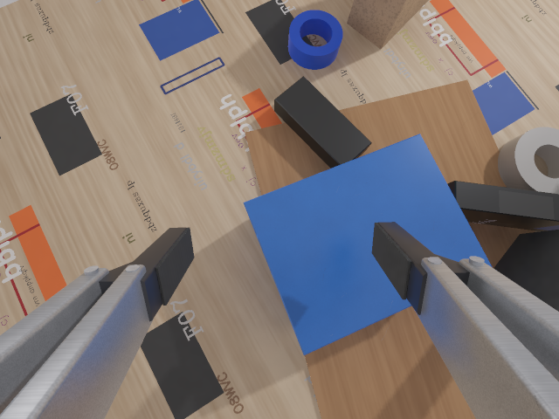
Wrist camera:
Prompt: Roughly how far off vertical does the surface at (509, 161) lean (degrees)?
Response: 0°

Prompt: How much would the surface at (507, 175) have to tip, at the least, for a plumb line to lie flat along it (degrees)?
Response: 0°

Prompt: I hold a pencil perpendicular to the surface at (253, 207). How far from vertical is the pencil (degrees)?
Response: 0°

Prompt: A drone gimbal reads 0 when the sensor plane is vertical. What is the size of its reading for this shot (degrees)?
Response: 79°

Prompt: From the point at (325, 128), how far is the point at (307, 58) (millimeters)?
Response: 80 millimetres

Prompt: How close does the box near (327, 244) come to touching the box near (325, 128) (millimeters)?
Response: 6 millimetres

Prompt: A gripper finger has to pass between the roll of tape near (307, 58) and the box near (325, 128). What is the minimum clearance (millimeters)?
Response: 26 millimetres

